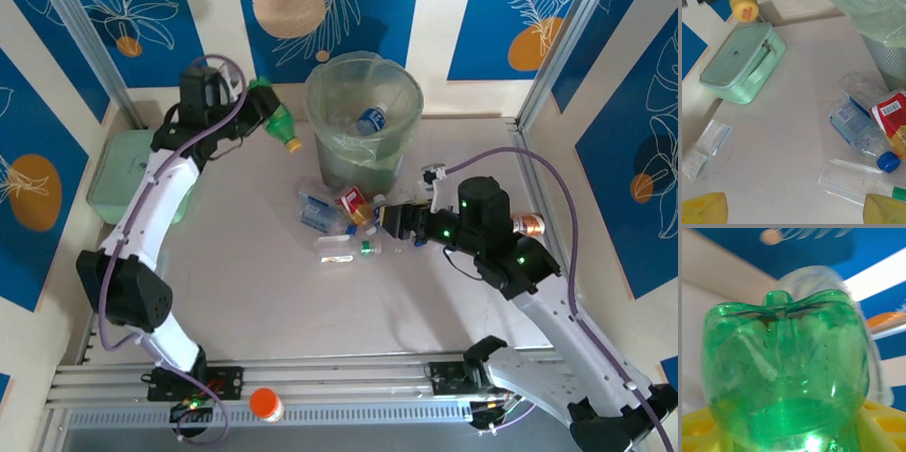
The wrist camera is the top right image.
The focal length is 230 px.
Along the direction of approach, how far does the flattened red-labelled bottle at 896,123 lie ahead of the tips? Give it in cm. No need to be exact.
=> 21
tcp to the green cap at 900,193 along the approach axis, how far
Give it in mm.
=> 164
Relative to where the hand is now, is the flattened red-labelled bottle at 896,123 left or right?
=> right
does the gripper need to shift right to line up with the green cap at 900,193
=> yes
